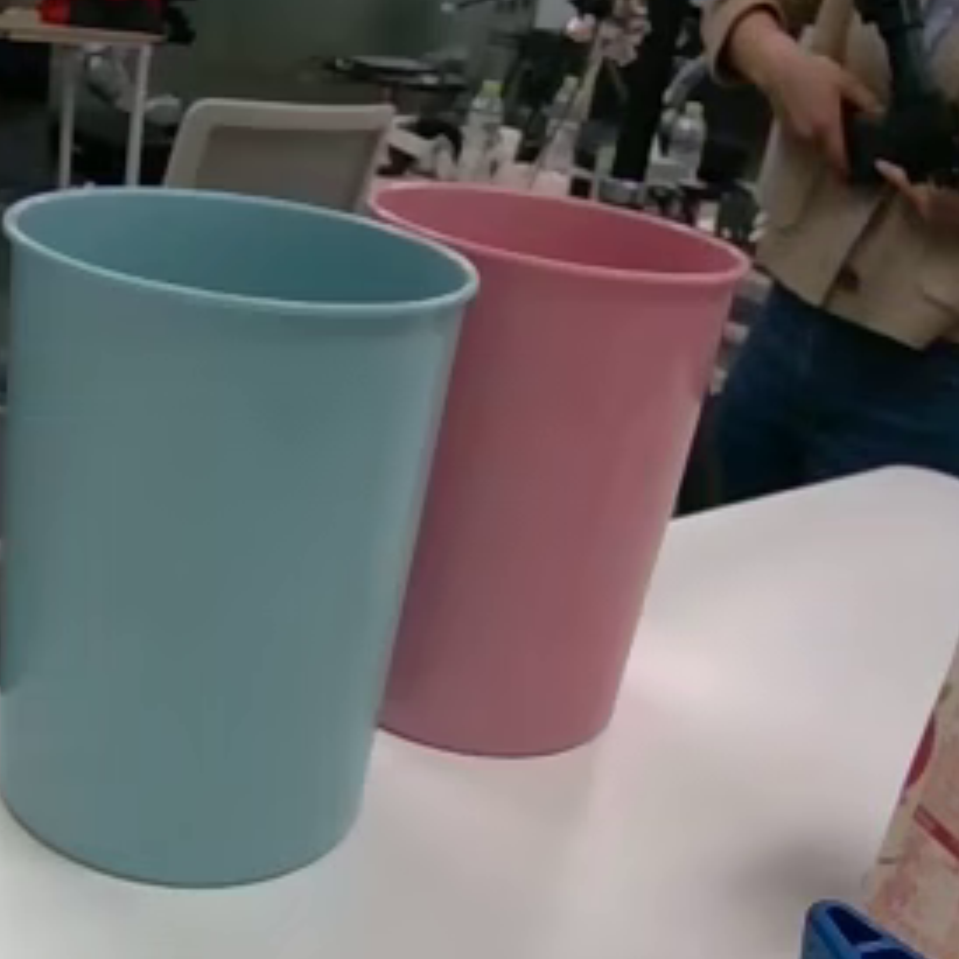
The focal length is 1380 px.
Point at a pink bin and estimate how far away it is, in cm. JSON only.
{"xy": [579, 386], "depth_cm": 48.7}
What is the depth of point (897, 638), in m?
0.733
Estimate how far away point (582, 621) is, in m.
0.543
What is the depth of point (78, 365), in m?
0.379
